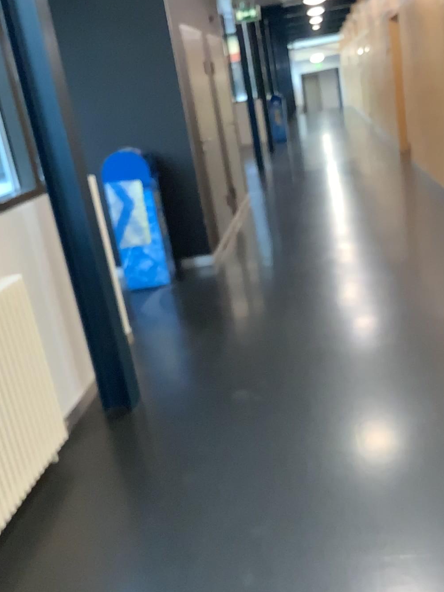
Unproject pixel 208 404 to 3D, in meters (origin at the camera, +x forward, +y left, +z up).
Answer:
(3.48, 0.07, -0.52)

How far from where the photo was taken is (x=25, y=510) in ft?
9.19

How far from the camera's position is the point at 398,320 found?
4.11 m

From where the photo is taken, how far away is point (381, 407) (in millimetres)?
3099

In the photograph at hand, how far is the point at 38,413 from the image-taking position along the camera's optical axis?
113 inches

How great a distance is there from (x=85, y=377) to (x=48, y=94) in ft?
4.49

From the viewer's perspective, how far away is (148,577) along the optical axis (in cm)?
225

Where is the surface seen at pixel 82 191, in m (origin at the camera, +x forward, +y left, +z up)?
(3.36, 0.64, 0.48)

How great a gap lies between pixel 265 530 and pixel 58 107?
199cm

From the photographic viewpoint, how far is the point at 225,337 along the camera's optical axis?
4.34 metres

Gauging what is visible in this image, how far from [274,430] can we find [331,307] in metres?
1.62

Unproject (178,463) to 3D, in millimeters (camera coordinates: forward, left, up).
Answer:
(2953, 180, -694)

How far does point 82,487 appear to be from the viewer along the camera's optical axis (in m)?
2.89

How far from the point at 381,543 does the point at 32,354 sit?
155 cm

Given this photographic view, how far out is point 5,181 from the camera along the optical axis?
137 inches

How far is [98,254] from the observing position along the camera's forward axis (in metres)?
3.43
